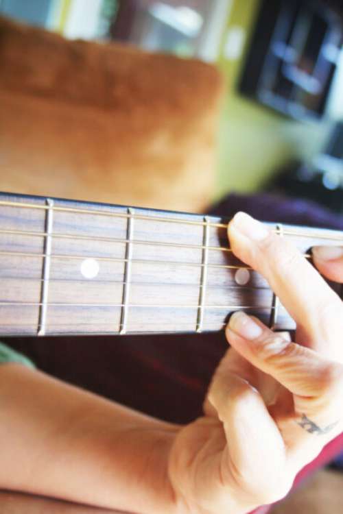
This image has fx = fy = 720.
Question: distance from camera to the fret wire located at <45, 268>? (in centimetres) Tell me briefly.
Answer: The fret wire located at <45, 268> is at a depth of 26.6cm.

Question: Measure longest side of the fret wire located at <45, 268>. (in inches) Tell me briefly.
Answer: End to end, the fret wire located at <45, 268> spans about 2.0in.

